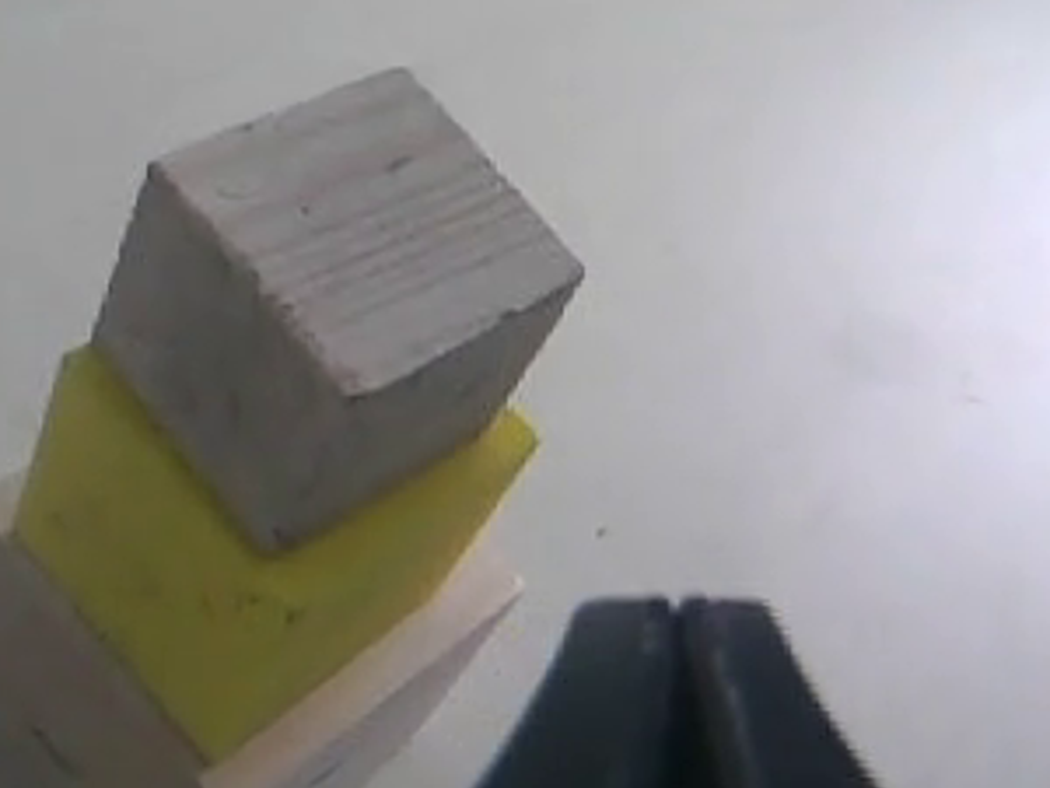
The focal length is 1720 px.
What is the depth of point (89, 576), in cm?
31.2
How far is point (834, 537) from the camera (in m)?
0.508
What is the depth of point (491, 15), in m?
0.583
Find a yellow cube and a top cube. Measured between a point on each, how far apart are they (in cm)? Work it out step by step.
Yellow cube: at (225, 628), depth ~ 28.8 cm
Top cube: at (341, 292), depth ~ 25.4 cm
Gap across the image ~ 6.2 cm
Depth gap = 28.8 - 25.4 = 3.4 cm
Total distance = sqrt(gap across the image**2 + depth gap**2) = sqrt(6.2**2 + 3.4**2) = 7.1 cm
